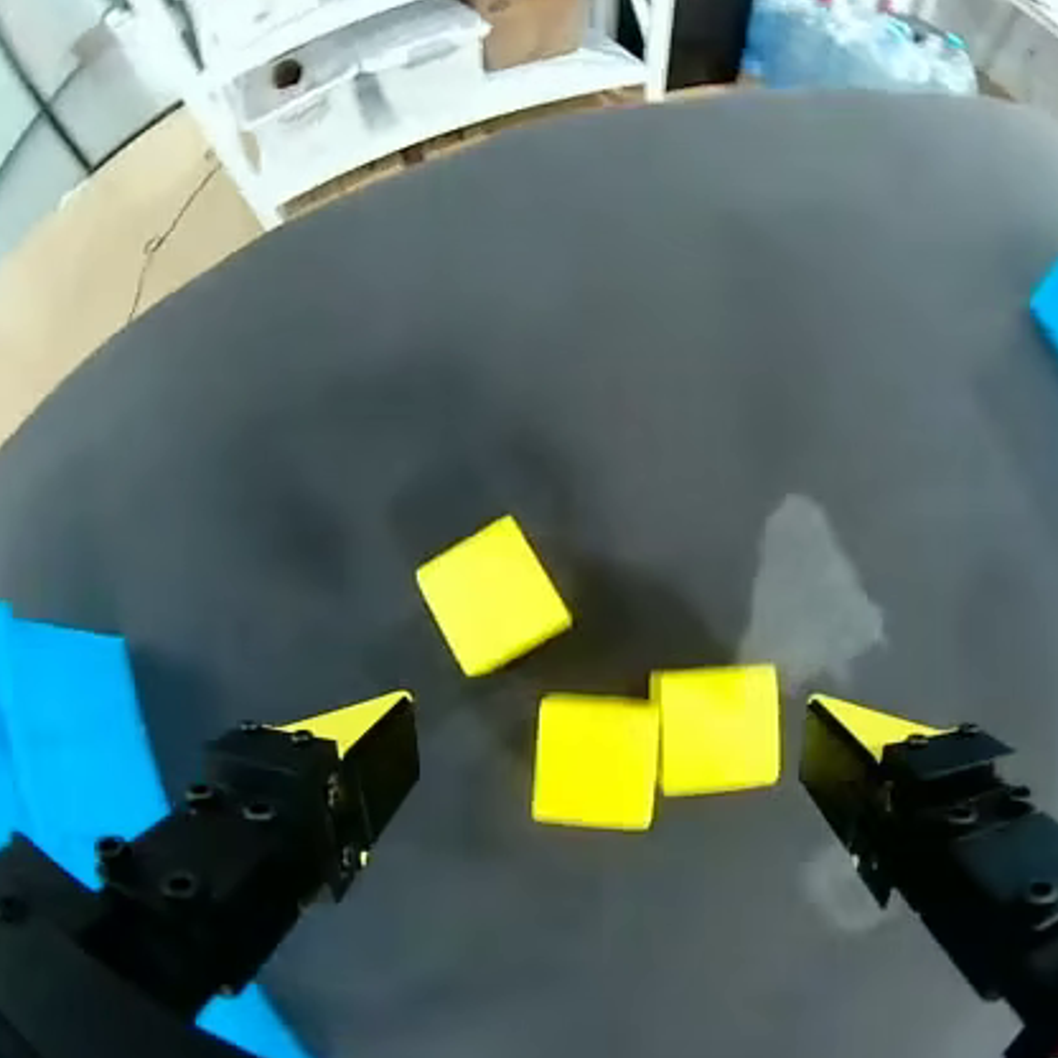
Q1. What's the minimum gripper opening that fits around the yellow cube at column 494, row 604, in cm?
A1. About 3 cm.

